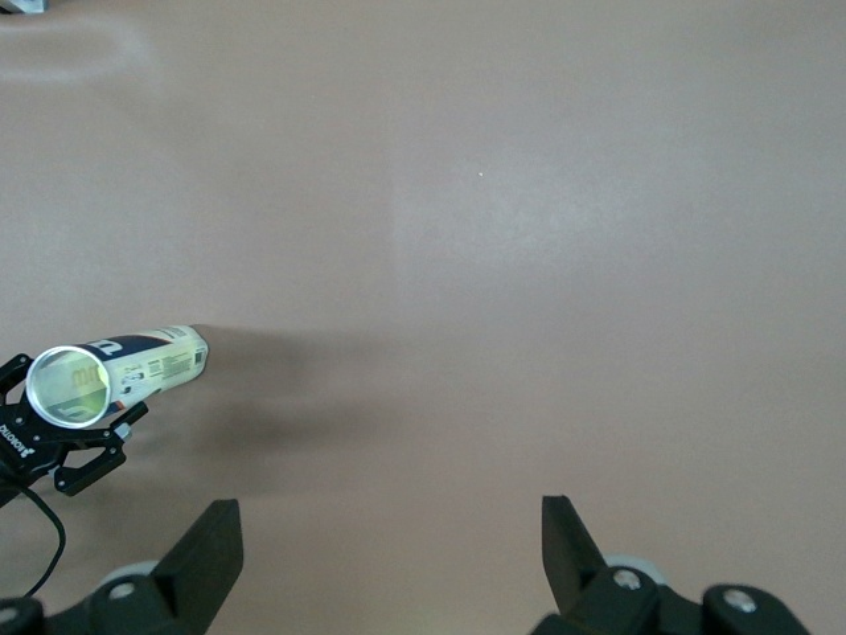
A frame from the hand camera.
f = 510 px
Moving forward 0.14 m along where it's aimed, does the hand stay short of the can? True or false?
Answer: True
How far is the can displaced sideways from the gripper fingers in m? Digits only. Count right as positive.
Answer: -0.283
